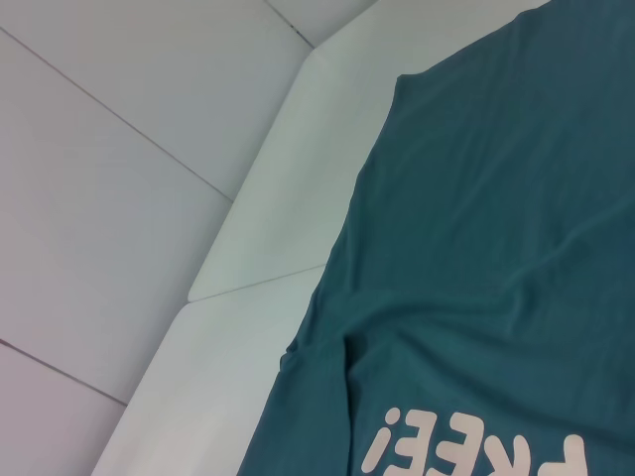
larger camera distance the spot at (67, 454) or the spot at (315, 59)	the spot at (315, 59)
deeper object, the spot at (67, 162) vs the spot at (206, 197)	the spot at (206, 197)
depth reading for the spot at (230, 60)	1098 mm
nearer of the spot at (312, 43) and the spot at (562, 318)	the spot at (562, 318)
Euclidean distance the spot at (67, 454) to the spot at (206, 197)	444 mm
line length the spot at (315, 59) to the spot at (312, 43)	58 mm
